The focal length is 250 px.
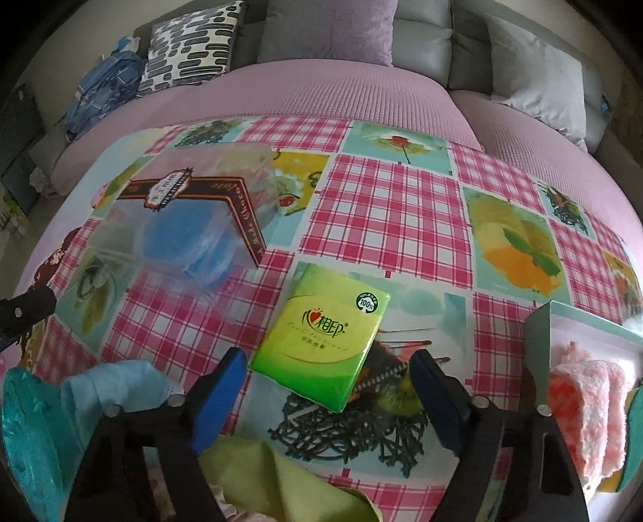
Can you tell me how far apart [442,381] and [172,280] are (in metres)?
0.18

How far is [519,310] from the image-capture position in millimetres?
138

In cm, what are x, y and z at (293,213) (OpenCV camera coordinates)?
(-2.4, -5.3, 18.1)

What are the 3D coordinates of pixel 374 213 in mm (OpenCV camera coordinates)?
(36, -53, 179)

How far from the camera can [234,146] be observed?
4.97 inches

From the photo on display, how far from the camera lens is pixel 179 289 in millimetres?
150

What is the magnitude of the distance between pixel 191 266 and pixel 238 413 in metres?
0.08

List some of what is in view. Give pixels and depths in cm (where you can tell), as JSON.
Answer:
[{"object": "clear plastic box", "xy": [189, 209]}, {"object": "checked tablecloth", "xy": [394, 209], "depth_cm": 18.1}, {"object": "fluffy pink towel", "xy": [591, 410]}, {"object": "light blue cloth", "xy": [117, 386]}, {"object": "green tissue pack", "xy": [322, 337], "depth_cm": 11.0}, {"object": "yellow-green cloth", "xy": [289, 482], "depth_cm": 8.5}]

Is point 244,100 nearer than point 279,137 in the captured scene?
No

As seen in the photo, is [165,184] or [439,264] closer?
[165,184]

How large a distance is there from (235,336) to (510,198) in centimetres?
28.2

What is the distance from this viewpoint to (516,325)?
0.13 m

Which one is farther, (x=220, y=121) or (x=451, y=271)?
(x=220, y=121)

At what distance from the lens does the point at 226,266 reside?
0.433 ft

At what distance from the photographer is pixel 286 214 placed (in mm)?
181

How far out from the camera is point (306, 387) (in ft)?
0.33

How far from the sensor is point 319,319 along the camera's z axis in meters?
0.11

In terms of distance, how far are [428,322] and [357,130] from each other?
0.23 metres
